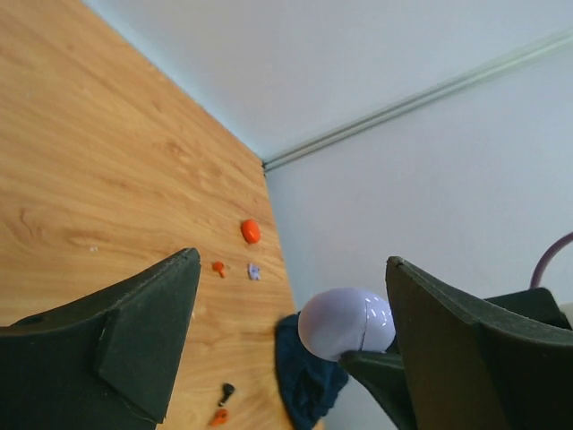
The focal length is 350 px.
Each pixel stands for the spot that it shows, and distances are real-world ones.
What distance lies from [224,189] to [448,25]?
0.566 meters

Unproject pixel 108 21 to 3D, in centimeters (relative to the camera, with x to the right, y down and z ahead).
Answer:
(-28.1, -30.2, 52.9)

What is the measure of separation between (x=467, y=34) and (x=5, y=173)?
2.774ft

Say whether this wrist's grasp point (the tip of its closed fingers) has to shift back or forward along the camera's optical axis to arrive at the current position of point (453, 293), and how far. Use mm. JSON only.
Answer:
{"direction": "back", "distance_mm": 49}

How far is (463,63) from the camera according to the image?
2.718 ft

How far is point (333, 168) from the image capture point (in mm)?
956

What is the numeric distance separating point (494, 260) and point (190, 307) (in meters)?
0.783

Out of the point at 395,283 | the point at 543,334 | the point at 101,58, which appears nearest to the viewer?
the point at 543,334

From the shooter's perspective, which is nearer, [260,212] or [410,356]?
[410,356]

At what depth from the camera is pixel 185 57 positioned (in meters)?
0.628

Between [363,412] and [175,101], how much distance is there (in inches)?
29.68

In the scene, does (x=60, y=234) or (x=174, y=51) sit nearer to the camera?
(x=60, y=234)

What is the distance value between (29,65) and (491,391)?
459 mm

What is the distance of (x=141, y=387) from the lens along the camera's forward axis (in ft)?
0.321

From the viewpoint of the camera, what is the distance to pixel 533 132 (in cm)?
79.0

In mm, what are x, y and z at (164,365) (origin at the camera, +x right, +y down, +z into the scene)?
(-42, 49, 114)

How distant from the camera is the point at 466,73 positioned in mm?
862

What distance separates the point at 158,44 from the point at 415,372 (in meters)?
0.645

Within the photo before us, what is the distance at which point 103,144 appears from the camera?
41.1 centimetres

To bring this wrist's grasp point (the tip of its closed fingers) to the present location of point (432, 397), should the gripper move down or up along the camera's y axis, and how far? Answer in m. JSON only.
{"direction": "down", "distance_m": 0.033}

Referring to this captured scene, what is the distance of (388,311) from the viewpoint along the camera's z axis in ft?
0.569

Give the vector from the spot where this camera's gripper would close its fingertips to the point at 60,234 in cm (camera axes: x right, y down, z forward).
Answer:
(-21.3, -0.4, 17.1)

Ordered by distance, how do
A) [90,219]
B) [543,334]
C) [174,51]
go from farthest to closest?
[174,51] > [90,219] > [543,334]

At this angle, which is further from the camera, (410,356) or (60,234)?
(60,234)

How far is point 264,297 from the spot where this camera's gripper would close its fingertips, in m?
0.538

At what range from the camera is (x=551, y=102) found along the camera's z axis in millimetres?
790

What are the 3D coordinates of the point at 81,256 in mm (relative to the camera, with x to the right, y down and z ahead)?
(-201, 37, 332)
